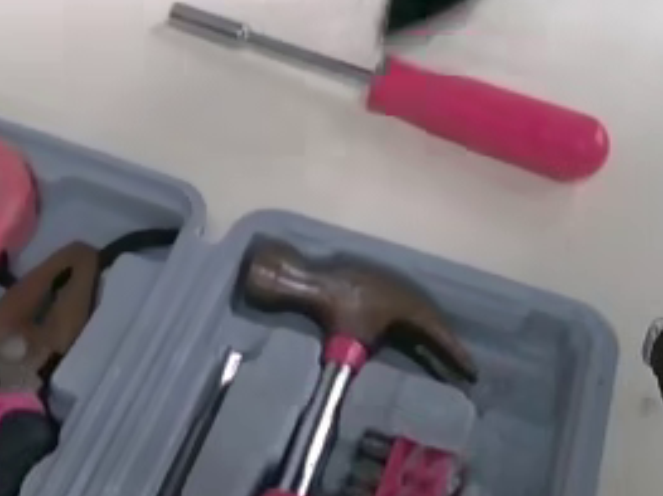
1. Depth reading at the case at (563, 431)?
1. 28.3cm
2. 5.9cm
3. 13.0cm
1
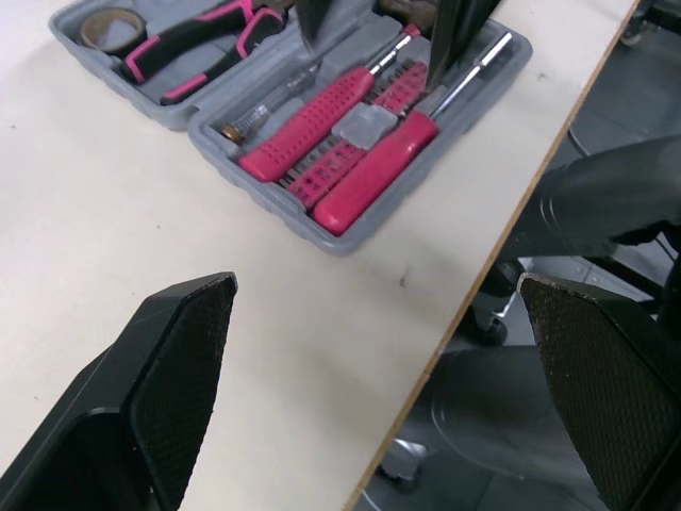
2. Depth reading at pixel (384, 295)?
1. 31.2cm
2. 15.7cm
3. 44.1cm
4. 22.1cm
4
